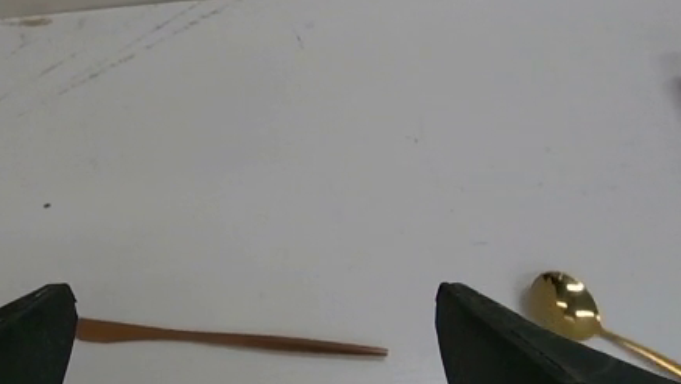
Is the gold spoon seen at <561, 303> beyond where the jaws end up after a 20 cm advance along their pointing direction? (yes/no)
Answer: no
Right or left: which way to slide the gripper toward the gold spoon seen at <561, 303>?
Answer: right
